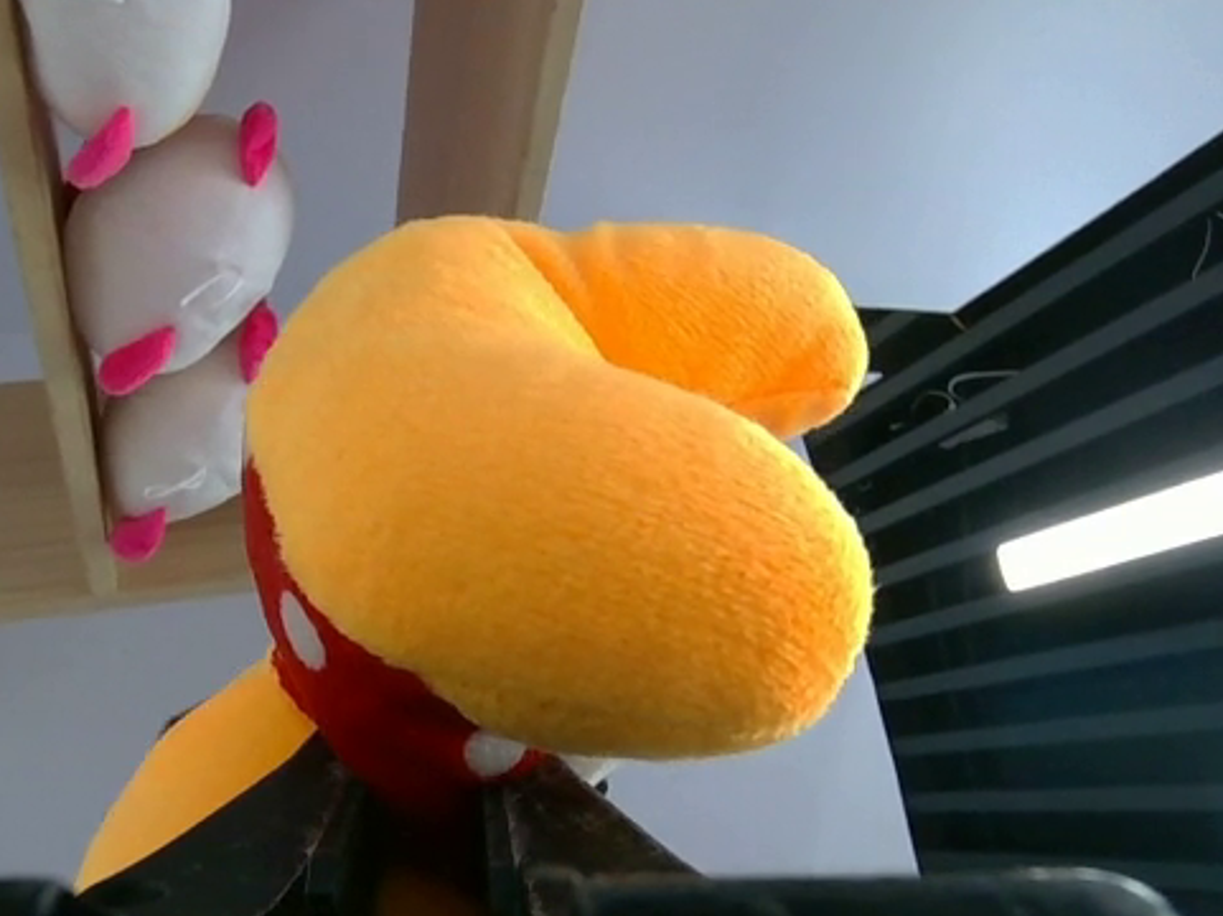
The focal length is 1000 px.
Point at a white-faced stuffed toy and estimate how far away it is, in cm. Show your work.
Position in the image: (174, 248)
Edges: (71, 297), (290, 196)
Span in pixels = √((290 - 71)² + (297 - 196)²) = 241 px
Real span ≈ 10.6 cm
Depth = focal length × real span / span in pixels = 1000 × 10.6 / 241 = 44.0 cm
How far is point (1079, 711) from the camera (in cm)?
225.7
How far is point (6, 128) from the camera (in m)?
0.36
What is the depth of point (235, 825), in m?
0.09
